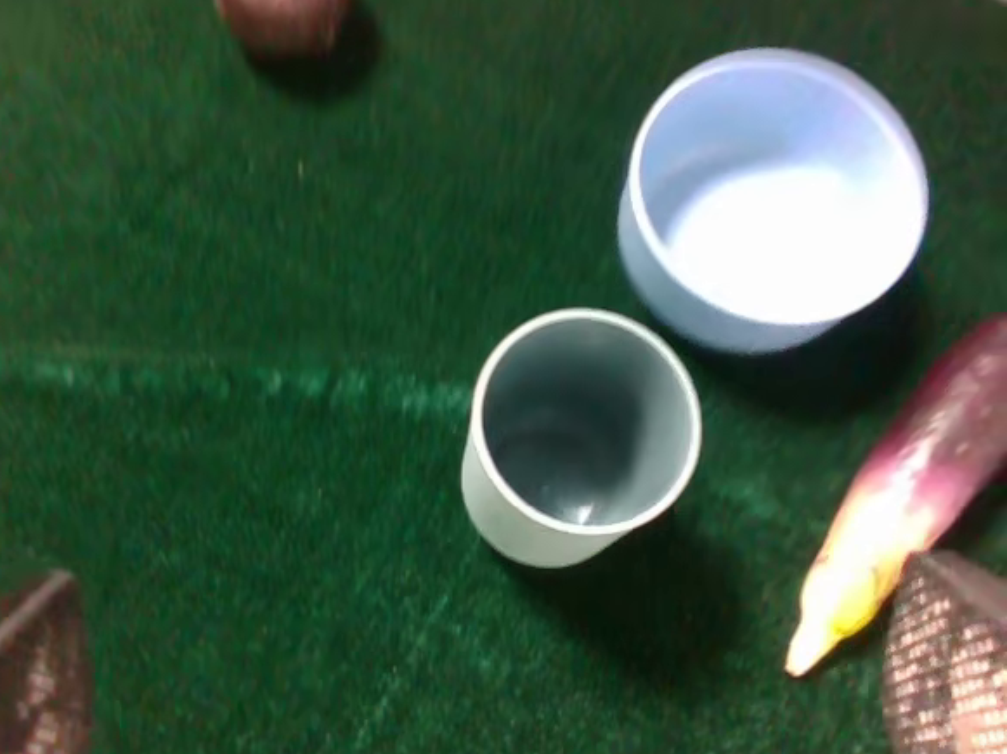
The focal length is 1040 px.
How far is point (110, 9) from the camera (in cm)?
47.8
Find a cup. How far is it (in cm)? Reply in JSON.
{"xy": [584, 429], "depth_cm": 41.4}
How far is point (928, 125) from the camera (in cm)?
48.6
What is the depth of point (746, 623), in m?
0.408
